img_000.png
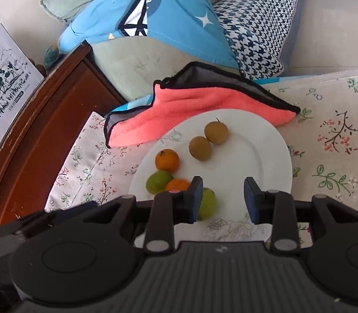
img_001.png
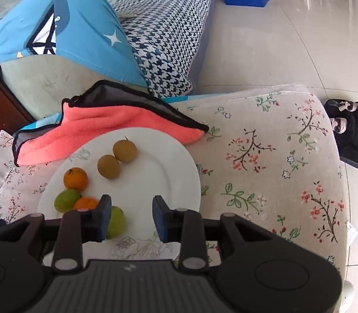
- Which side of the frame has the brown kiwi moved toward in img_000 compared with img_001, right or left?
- right
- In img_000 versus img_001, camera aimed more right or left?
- left
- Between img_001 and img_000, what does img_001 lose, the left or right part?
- left
